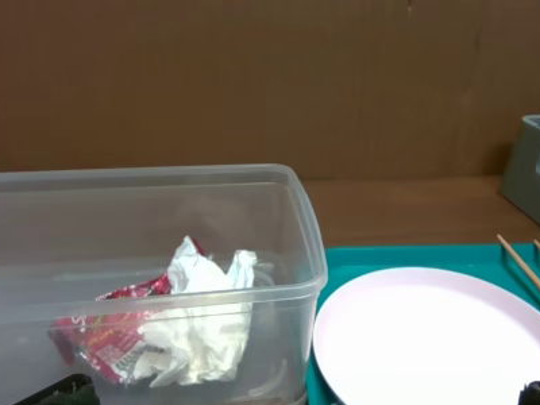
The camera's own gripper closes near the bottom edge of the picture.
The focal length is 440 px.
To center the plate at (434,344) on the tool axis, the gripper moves 9.4 cm to the right and 14.4 cm down.
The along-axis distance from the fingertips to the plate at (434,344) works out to 19.5 cm.
